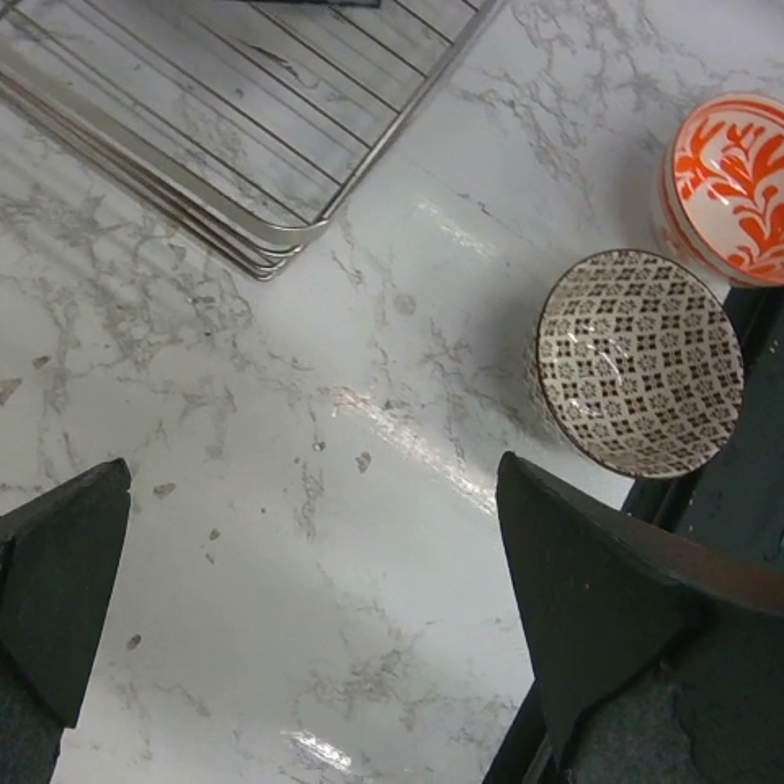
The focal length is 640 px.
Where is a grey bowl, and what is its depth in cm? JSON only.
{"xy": [639, 365], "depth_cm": 36.3}
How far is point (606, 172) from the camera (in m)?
0.404
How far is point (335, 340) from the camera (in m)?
0.351
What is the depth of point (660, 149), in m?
0.415
